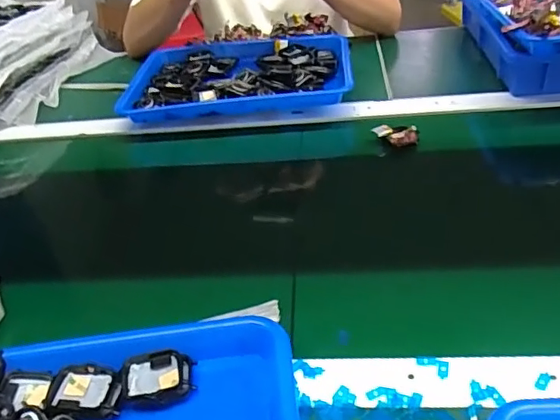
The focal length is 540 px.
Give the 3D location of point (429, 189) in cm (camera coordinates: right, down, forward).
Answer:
(30.2, -4.2, 108.9)

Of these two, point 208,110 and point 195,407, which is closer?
point 195,407

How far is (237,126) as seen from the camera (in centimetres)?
75.7

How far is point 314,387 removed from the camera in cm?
39.2

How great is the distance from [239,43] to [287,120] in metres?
0.220

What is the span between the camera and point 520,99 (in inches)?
27.80

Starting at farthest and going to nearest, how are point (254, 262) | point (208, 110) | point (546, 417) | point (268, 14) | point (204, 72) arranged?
point (254, 262), point (268, 14), point (204, 72), point (208, 110), point (546, 417)

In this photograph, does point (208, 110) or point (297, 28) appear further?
point (297, 28)

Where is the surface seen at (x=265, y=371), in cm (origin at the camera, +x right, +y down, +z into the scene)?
(-1.1, 11.6, 38.6)

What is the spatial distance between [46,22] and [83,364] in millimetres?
700

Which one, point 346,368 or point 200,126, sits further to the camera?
point 200,126

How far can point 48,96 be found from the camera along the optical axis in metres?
0.839

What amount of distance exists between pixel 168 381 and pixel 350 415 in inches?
5.23

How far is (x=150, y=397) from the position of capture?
0.383 m

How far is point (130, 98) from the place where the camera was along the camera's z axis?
77.1 cm

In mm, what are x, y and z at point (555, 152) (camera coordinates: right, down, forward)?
(392, -83, 764)

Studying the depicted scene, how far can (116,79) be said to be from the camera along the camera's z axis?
970 millimetres

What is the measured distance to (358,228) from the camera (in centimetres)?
111.2

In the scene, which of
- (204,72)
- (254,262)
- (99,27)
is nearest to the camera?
(204,72)

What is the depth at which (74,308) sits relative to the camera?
538 mm

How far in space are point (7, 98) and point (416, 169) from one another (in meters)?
0.741

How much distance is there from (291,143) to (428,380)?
46.5 cm

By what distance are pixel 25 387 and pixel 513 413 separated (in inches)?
13.34
